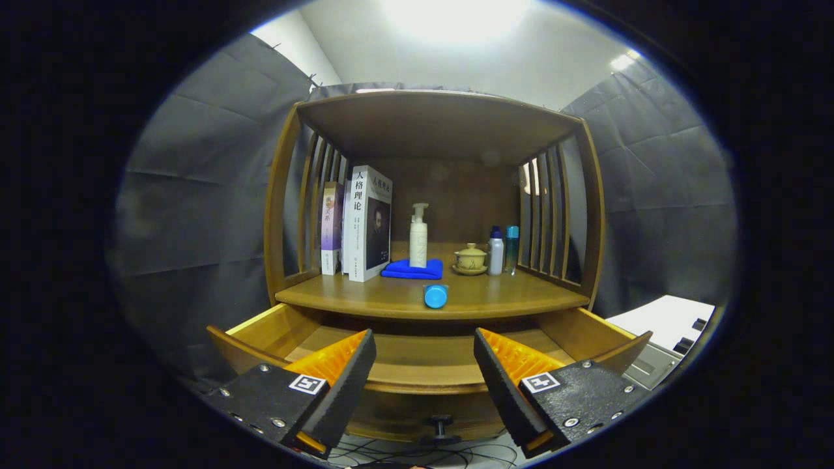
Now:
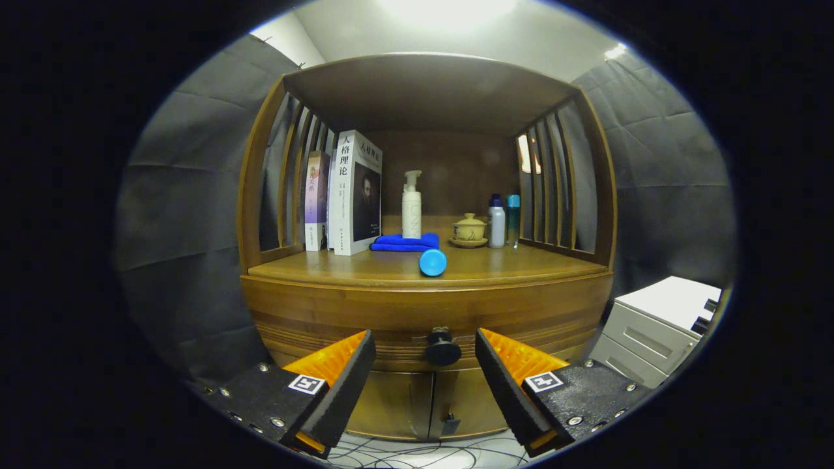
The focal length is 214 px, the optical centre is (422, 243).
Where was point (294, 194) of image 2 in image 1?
[312, 222]
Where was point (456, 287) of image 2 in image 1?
[456, 317]
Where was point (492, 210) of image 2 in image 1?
[492, 241]
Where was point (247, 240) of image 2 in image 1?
[273, 267]
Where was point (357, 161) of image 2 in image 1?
[370, 196]
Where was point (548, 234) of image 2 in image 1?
[542, 261]
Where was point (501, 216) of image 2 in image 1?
[500, 247]
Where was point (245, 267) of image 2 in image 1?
[272, 292]
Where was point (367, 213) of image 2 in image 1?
[378, 242]
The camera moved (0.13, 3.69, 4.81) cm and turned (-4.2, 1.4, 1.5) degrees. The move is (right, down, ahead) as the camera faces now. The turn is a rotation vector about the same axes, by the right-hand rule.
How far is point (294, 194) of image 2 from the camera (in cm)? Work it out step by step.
Same point in image 1: (312, 222)
Lens distortion: too large to triangulate
Depth by eye ~ 35.7 cm
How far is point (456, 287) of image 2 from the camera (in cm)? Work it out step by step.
Same point in image 1: (456, 317)
Lens distortion: too large to triangulate
Depth by eye ~ 22.7 cm
